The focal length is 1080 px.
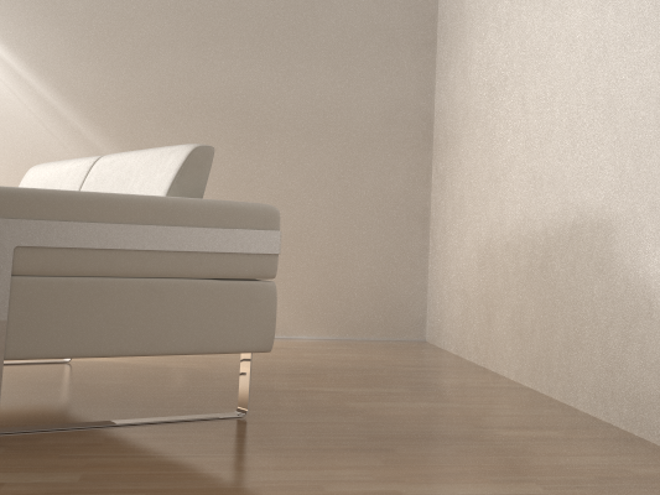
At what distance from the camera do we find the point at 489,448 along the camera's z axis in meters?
2.67

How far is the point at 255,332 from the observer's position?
292 cm

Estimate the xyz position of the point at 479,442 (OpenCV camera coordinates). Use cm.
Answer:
(37, 48, 275)

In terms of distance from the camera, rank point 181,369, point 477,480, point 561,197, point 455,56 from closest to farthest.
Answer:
point 477,480 → point 561,197 → point 181,369 → point 455,56

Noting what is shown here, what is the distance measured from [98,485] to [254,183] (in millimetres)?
3501

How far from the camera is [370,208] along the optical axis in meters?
5.68

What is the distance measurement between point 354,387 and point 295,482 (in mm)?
1497

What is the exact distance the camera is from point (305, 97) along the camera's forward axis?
5.64m

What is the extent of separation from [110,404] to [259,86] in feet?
8.81

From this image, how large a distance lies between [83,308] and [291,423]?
2.13 ft

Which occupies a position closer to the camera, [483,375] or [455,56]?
[483,375]

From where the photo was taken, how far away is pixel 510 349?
413 centimetres

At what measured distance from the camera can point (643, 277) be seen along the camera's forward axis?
287cm

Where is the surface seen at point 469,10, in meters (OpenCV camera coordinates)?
(0.65, -1.11, 4.98)

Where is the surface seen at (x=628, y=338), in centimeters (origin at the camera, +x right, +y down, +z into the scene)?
(82, 25, 297)

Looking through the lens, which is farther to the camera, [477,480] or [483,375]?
[483,375]

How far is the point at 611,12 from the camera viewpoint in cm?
313

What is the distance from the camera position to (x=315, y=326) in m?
5.65

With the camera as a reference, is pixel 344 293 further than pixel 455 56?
Yes

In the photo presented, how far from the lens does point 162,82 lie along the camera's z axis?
5.56 metres

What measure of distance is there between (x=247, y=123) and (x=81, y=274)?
301 centimetres

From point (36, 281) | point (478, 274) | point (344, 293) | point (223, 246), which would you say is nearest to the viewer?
point (36, 281)

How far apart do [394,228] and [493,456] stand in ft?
10.4
